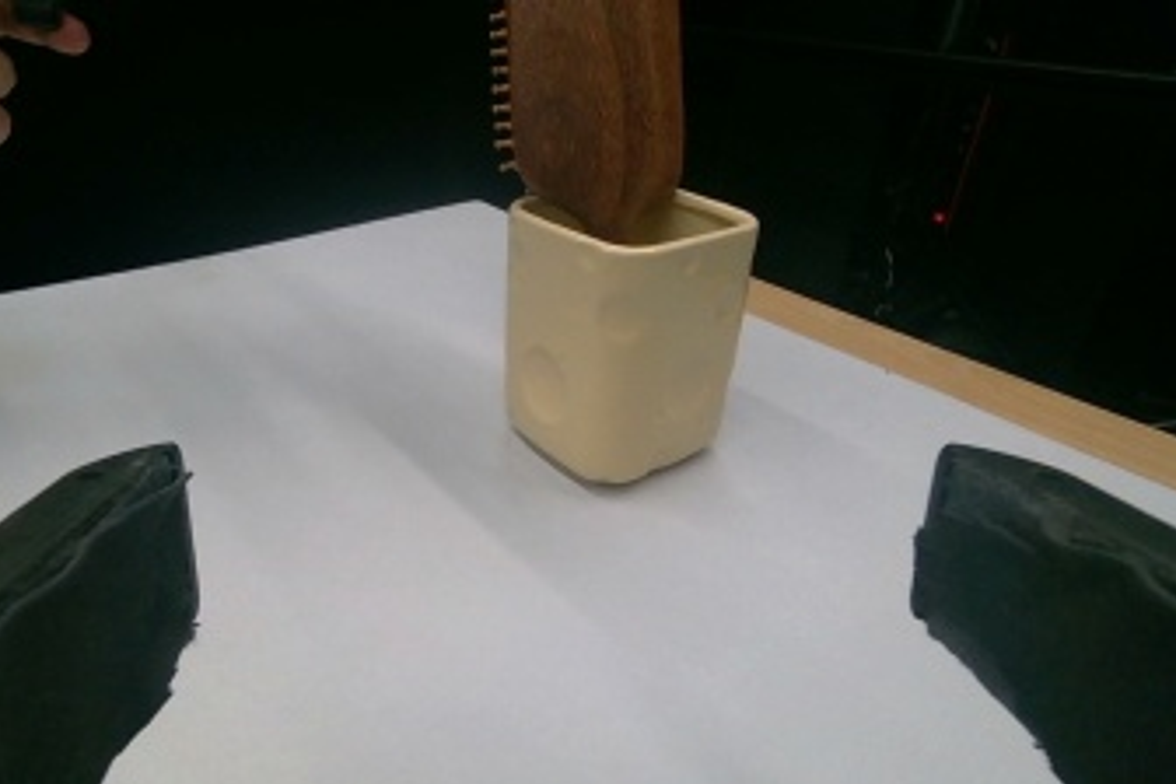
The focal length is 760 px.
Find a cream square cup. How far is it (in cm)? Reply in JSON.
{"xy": [621, 309], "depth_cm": 28.1}
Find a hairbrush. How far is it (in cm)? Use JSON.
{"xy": [586, 54], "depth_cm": 27.5}
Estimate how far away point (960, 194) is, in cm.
175.6
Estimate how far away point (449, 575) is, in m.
0.286
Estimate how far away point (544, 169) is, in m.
0.306
